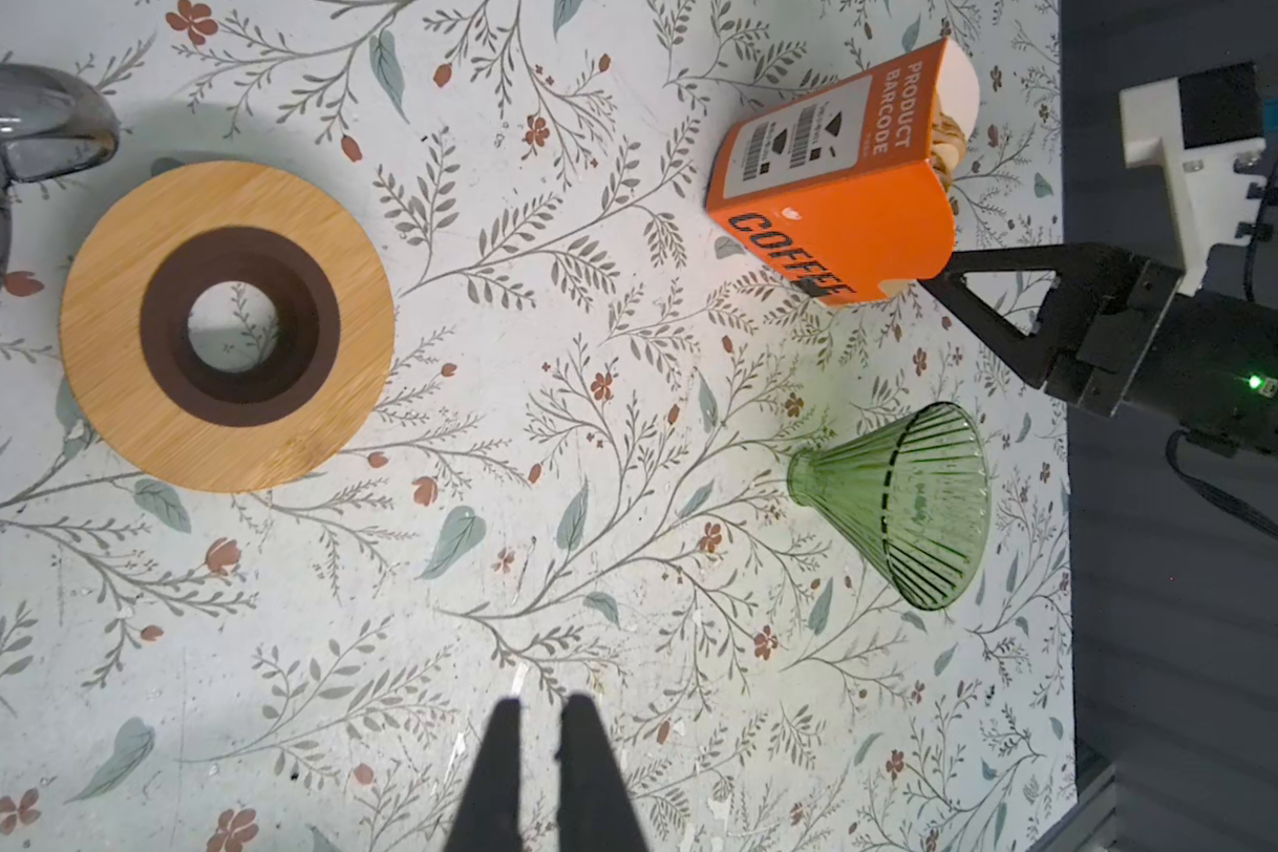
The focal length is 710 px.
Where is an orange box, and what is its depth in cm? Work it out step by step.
Location: (830, 195)
Edges: (819, 91), (902, 290)
Apparent size = sqrt((902 - 819)**2 + (290 - 91)**2) = 216 px
Physical size ~ 10.4 cm
Distance from the camera = focal length * physical size / apparent size = 710 * 10.4 / 216 = 34.2 cm
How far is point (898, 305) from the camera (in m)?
0.461
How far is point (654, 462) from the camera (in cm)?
35.5
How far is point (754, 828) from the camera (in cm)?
39.8
